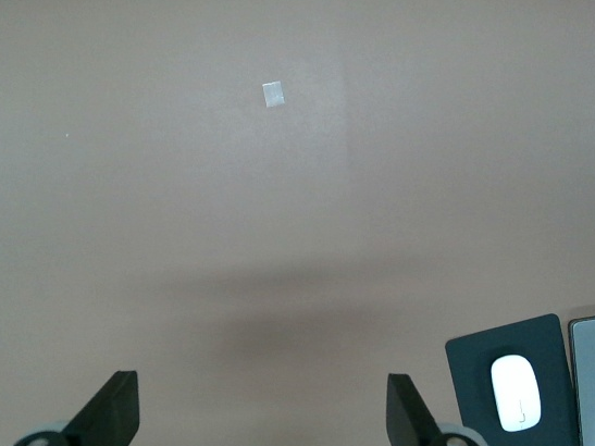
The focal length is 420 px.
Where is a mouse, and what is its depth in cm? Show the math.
Position in the image: (517, 392)
Edge pixels: (509, 354), (523, 430)
Apparent size = sqrt((523 - 509)^2 + (430 - 354)^2) = 77 px
Physical size: about 11.0 cm
Depth = focal length * physical size / apparent size = 420 * 11.0 / 77 = 60.0 cm
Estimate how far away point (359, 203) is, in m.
0.565
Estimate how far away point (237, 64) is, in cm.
54.5
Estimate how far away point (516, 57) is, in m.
0.541
